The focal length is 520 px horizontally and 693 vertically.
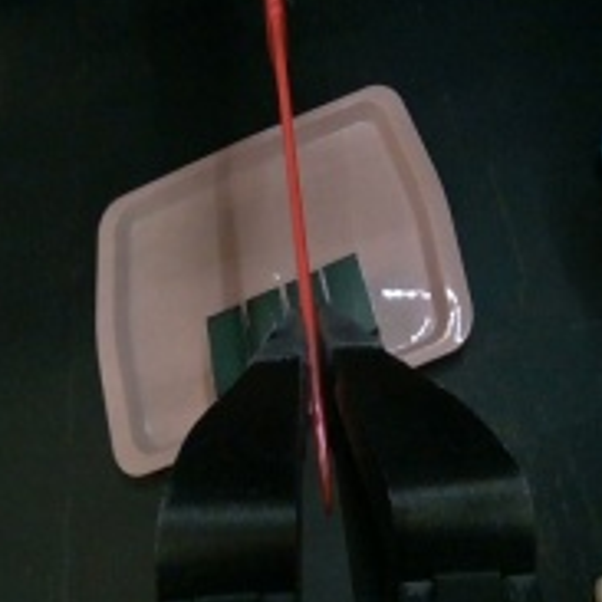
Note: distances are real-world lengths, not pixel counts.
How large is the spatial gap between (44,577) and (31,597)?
0.010 metres

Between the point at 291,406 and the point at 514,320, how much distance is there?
22.9 cm

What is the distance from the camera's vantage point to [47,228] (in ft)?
1.227

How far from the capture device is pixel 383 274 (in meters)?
0.314

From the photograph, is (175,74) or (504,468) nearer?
(504,468)

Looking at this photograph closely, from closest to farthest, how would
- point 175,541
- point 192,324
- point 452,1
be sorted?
point 175,541 → point 192,324 → point 452,1

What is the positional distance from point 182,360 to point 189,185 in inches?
3.73

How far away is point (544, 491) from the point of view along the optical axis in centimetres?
26.1

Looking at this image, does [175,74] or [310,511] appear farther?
[175,74]

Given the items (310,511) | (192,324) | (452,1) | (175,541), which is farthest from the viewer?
(452,1)

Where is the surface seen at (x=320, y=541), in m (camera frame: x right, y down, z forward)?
(0.010, 0.094, 0.271)

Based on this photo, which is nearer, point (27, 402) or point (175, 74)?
point (27, 402)

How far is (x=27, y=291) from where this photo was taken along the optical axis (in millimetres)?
359

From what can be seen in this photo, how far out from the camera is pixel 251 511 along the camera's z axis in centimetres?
7.3

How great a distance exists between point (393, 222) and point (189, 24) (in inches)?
8.72

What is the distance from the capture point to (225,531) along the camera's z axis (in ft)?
0.234

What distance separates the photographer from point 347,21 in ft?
1.270

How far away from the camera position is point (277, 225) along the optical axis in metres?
0.338

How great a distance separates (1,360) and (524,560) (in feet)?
1.178

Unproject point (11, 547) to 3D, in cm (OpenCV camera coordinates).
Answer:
(-17.1, 11.0, 30.1)

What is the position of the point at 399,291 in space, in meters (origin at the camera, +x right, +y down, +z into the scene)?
(0.058, -0.004, 0.308)

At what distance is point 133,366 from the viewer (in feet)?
1.063

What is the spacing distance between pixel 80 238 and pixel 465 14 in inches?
11.88
